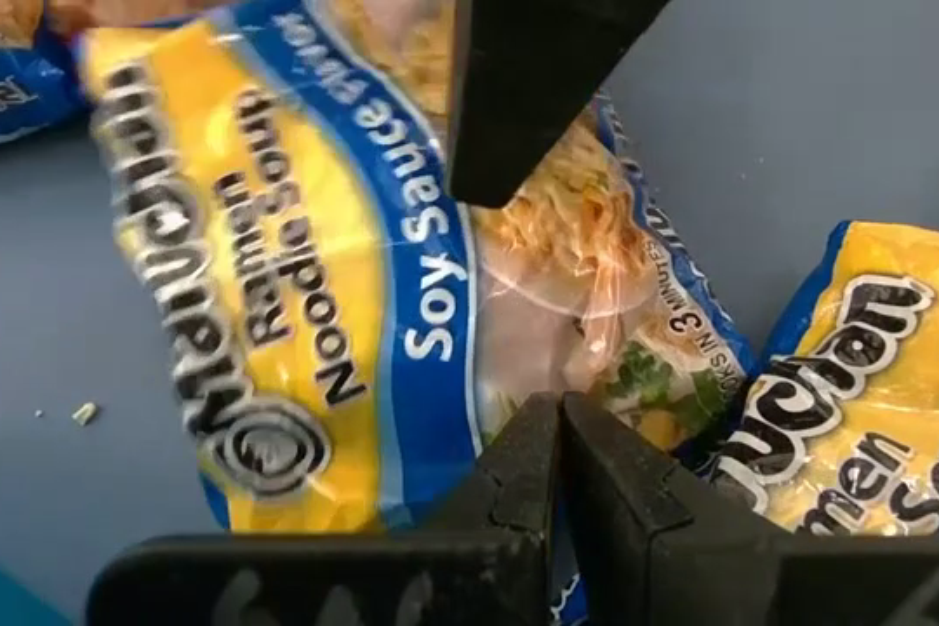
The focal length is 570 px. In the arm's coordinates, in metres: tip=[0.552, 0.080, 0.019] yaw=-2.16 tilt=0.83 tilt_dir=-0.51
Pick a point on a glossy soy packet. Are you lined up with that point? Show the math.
Glossy soy packet: at (346, 261)
Going straight down, the gripper lands at: (559, 416)
Offset right in the picture: about -0.035 m
Offset up in the picture: about 0.020 m
Picture right, in the arm's axes = (cos(yaw), sin(yaw)) = (cos(-2.16), sin(-2.16)) = (-0.556, -0.831)
Picture up, in the arm's axes = (-sin(yaw), cos(yaw)) = (0.831, -0.556)
Move = offset right * picture right + offset up * picture up = -0.035 * (-0.556, -0.831) + 0.020 * (0.831, -0.556) = (0.036, 0.018) m
Target = tip + move = (0.552, 0.080) + (0.036, 0.018) = (0.588, 0.098) m
Distance to move = sqrt(0.036^2 + 0.018^2) = 0.040 m
Lined up (within 0.02 m)? 0.040 >= 0.02, so no
